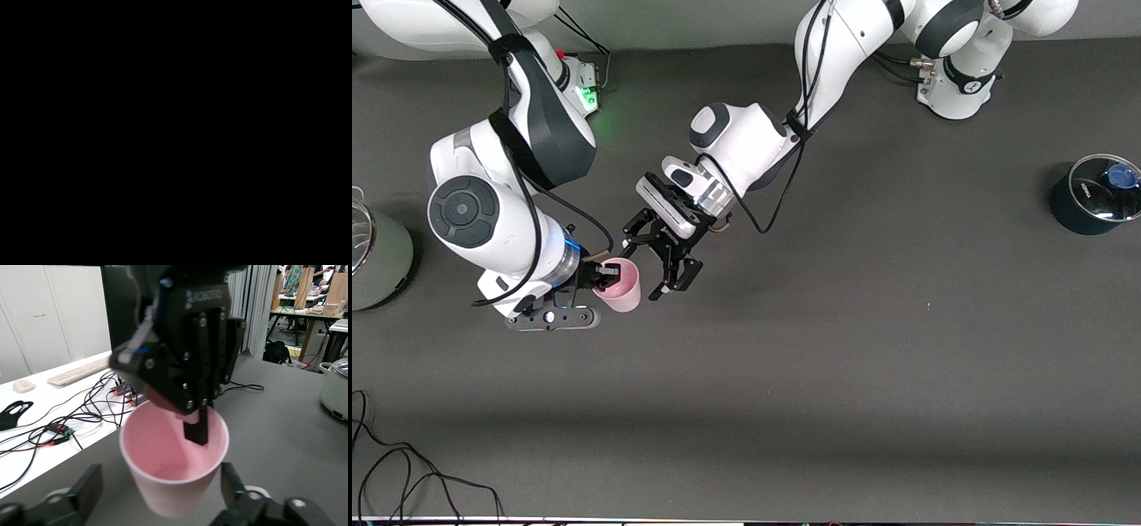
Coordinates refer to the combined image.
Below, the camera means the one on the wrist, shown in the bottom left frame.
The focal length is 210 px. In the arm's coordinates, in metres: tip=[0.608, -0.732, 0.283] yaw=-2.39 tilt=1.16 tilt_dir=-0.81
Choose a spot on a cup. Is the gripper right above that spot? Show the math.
Cup: at (174, 469)
Spot straight below the gripper: (162, 477)
Offset right in the image ~ 0.008 m
Offset up in the image ~ 0.048 m
Image right, in the arm's axes = (cos(yaw), sin(yaw)) = (cos(-2.39), sin(-2.39)) = (-0.731, -0.683)
Image up, in the arm's axes = (-sin(yaw), cos(yaw)) = (0.683, -0.731)
Move = offset right * image right + offset up * image up = 0.008 * (-0.731, -0.683) + 0.048 * (0.683, -0.731) = (0.027, -0.041) m
New position = tip + move = (0.608, -0.732) + (0.027, -0.041) = (0.635, -0.773) m
Distance to move = sqrt(0.027**2 + (-0.041)**2) = 0.049 m
Lined up (within 0.02 m)? 0.049 >= 0.02, so no
